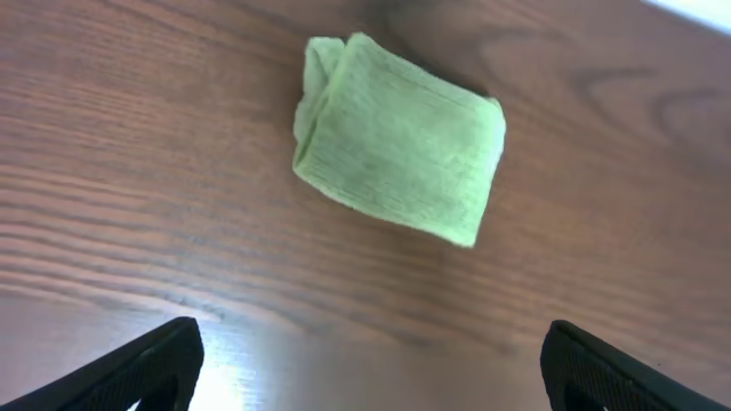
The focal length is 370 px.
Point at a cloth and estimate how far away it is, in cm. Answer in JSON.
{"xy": [400, 135], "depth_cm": 25.4}
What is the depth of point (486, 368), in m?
0.306
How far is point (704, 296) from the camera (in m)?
0.362
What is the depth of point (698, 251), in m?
0.363
